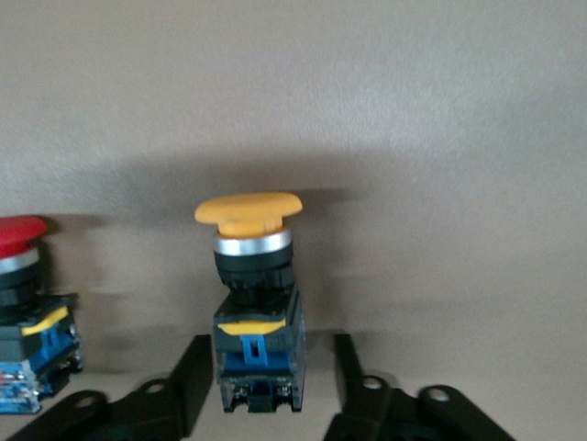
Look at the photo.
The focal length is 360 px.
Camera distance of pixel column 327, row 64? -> 136 mm
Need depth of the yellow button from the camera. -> 129 mm
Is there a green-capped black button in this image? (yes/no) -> no
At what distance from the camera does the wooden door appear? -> This photo doesn't show any wooden door.
